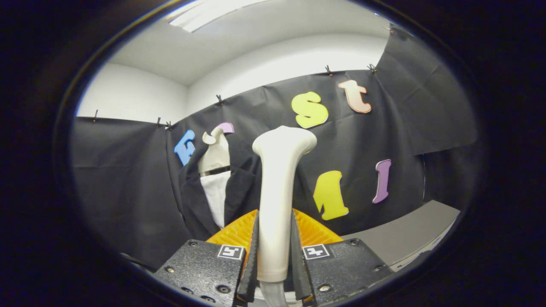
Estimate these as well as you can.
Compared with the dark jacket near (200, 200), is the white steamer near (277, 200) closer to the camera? Yes.
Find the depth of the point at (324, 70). 83.1cm.
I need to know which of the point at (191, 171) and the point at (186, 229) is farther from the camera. The point at (186, 229).
